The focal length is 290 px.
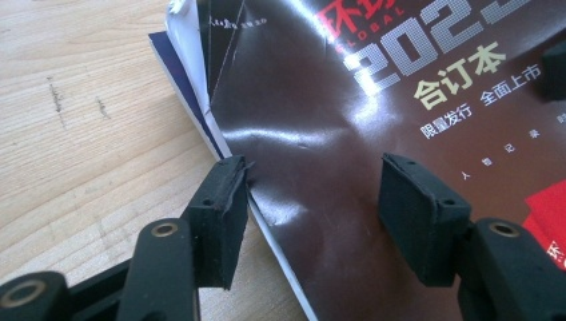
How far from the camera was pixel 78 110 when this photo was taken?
164 millimetres

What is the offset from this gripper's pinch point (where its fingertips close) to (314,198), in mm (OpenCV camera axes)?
(1, 5, -15)

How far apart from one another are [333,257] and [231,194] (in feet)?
0.128

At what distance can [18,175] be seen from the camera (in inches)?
5.65

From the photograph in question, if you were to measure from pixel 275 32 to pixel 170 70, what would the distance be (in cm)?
5.0

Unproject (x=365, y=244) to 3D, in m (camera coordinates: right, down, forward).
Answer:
(0.026, 0.027, 0.093)

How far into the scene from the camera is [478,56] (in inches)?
5.24

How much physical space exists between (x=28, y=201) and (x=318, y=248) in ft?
0.462

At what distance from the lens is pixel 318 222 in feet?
0.312

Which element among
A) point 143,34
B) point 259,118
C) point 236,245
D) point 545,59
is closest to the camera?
point 236,245

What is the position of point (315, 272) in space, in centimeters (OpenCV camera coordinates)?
(1.0, 3.4, 8.9)

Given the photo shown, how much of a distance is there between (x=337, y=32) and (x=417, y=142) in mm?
62

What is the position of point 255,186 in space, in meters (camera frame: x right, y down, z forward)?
(-0.009, 0.009, 0.097)

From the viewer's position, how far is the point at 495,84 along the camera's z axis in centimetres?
13.4

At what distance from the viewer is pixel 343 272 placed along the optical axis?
0.090 metres

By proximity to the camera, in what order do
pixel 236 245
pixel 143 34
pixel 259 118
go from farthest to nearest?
pixel 143 34
pixel 259 118
pixel 236 245

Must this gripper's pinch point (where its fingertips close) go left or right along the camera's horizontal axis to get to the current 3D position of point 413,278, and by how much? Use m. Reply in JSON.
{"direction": "right", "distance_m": 0.031}

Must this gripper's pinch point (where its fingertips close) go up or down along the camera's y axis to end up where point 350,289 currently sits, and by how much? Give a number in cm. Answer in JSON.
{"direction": "down", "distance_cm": 3.2}

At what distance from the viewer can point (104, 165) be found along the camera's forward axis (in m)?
0.149

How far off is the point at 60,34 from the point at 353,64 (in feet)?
0.633

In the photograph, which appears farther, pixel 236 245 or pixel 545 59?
pixel 545 59

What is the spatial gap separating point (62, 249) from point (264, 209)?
10.2 cm

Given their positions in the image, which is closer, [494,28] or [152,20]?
[494,28]

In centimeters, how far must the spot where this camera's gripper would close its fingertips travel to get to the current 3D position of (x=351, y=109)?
3.9

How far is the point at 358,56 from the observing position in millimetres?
137

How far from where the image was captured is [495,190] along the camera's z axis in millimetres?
122

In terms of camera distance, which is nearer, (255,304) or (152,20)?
(255,304)
